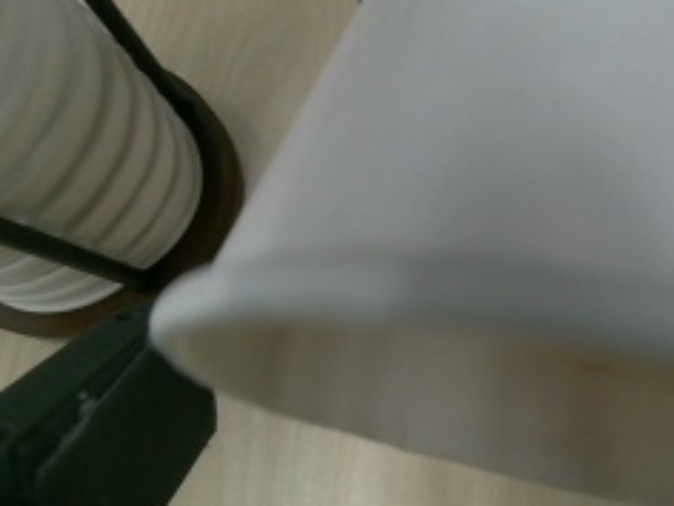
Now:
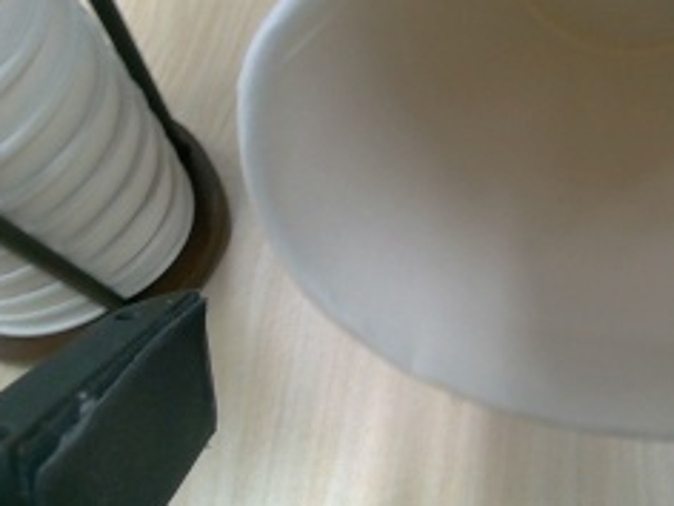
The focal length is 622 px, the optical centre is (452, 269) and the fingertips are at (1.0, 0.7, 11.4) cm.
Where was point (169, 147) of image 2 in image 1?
[168, 108]
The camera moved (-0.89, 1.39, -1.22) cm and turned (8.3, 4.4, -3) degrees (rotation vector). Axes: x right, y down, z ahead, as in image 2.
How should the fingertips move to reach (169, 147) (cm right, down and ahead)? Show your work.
Match in image 1: (168, 108)
Lens distortion: small
With the camera's turn undone = (168, 108) rotated by (-8.3, -4.4, 3) degrees = (124, 181)
Disparity in x = 124 - 169 = -45 px
Pixels from centre = 124 - 452 = -328 px
Depth = (focal length * move right - pixels from centre * move ahead) / disparity = (622 * (-0.89) - (-328) * (-1.22)) / (-45) = (-553.58 - 400.16) / (-45) = -953.74 / (-45) = 21.2 cm
Right of the camera = (x - centre x) * depth / focal length = (169 - 452) * 21.2 / 622 = -9.6 cm
Down from the camera = (y - centre y) * depth / focal length = (147 - 269) * 21.2 / 622 = -4.2 cm
Offset = (right, down, depth) - fingertips = (-9.6, -4.2, 21.2) - (1.0, 0.7, 11.4) = (-10.6, -4.9, 9.8) cm
Between the fingers? no
